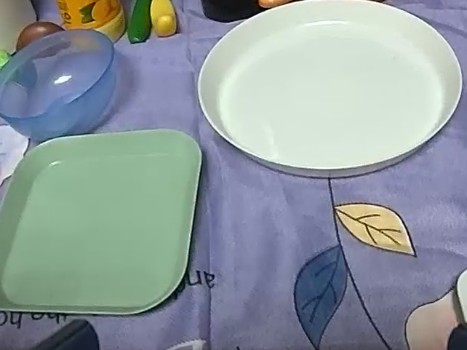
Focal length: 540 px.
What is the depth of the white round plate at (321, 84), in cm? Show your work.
Actual size ≈ 18.8 cm
Edges: (198, 87), (460, 87)
Size in the image = 460 - 198 = 262 px
Distance from the camera = focal length · actual size / size in the image = 540 · 18.8 / 262 = 38.7 cm
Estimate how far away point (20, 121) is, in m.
0.348
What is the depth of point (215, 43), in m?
0.433
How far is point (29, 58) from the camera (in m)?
0.402
